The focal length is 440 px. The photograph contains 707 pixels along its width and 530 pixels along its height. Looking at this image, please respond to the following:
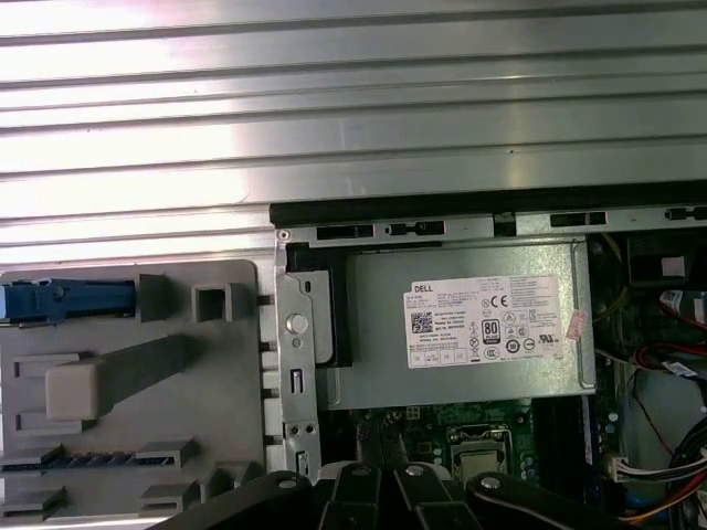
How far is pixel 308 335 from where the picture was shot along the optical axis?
20.2 cm

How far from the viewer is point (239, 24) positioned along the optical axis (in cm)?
37.7

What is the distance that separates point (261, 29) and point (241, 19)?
0.064ft

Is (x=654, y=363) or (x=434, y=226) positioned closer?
(x=434, y=226)

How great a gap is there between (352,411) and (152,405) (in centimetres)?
21.7

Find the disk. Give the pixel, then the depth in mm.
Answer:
(67, 299), 253 mm

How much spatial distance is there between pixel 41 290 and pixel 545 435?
1.193ft

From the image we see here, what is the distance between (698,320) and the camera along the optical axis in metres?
0.295

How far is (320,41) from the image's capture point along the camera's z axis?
37.7 centimetres

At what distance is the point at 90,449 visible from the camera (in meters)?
0.360

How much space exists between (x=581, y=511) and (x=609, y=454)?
0.304 metres

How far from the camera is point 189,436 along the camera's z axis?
0.362 m

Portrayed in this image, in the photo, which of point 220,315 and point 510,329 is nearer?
point 510,329

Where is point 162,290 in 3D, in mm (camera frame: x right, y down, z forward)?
(-156, 16, 361)

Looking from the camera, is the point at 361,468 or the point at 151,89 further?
the point at 151,89

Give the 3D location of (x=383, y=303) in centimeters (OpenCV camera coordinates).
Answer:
(1.6, 1.6, 21.5)

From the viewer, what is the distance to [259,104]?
0.377 m

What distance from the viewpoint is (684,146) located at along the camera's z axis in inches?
14.82
